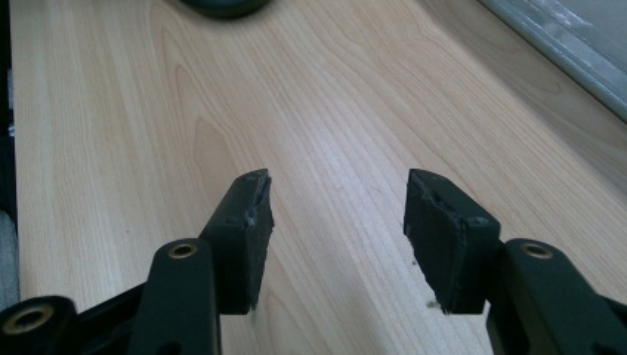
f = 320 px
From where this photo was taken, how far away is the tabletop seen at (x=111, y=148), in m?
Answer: about 0.220 m
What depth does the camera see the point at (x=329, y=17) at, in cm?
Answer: about 26.1 cm
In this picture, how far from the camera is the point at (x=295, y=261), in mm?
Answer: about 175 mm
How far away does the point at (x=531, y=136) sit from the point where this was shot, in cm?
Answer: about 19.7 cm
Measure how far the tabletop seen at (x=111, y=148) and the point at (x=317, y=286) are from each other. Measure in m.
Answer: about 0.168 m
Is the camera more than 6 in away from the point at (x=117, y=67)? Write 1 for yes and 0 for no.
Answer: 1
